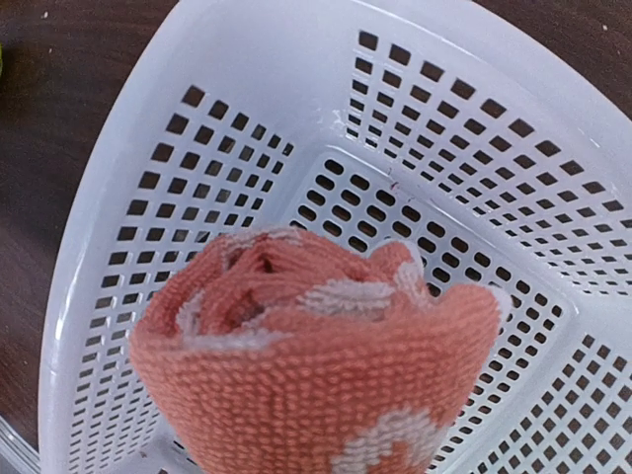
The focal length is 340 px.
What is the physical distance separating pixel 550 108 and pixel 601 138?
18 millimetres

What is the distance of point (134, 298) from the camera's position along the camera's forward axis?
4.93 inches

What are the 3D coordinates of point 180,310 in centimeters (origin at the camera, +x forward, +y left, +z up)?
(6.4, 2.9, -1.6)

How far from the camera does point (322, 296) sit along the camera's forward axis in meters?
0.065

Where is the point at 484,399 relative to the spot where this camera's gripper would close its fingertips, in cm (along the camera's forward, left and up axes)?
(8.3, -10.1, -4.8)

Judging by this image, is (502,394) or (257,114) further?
(502,394)

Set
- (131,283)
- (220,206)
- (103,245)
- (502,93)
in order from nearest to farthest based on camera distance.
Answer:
(502,93), (103,245), (131,283), (220,206)

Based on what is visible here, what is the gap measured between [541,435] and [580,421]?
27mm

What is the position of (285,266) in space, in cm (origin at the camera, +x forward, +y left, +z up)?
(7.4, 0.8, -0.7)

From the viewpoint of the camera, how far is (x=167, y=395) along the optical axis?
0.178 ft

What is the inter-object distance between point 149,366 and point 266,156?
0.115 m

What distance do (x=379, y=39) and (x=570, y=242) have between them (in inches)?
4.44

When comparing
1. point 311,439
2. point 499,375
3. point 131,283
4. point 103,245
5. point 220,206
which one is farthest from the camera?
point 499,375

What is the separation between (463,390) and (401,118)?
97 millimetres

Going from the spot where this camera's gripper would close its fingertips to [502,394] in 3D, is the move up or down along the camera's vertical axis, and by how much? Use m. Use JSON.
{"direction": "down", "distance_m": 0.046}

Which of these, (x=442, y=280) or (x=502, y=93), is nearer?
(x=502, y=93)

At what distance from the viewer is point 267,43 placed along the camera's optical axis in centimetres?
9.8

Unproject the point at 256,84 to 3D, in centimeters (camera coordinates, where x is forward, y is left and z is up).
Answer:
(11.4, 2.4, 5.6)

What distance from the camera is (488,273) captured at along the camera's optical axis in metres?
0.168

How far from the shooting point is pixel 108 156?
8.5 centimetres

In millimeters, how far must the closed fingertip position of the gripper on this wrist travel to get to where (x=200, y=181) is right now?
95

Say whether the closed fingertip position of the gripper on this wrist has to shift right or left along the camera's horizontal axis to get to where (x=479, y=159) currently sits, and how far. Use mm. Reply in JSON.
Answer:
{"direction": "right", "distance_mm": 57}

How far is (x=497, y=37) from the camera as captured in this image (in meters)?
0.066

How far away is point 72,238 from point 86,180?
0.067 ft

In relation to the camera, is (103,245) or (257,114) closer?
(103,245)

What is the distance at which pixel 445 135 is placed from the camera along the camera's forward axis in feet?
0.368

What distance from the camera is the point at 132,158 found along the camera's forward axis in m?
0.090
